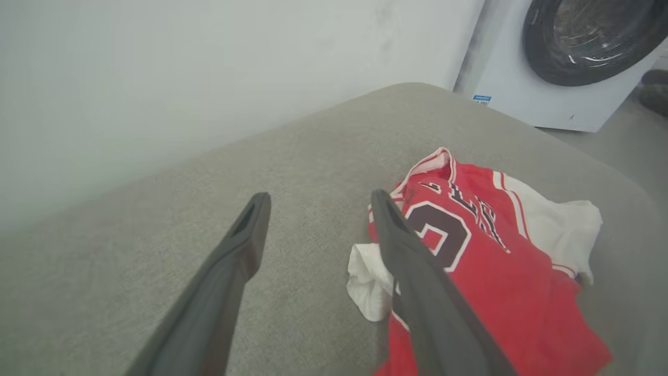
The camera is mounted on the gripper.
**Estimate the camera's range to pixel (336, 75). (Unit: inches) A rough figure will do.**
roughly 26 in

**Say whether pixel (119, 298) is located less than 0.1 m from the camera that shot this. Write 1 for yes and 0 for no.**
0

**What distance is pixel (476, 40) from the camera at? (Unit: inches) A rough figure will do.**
roughly 38 in

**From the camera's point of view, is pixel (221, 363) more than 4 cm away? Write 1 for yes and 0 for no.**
1

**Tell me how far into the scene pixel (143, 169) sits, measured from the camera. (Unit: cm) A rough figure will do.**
roughly 49 cm

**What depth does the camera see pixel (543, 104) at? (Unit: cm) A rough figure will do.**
roughly 110 cm

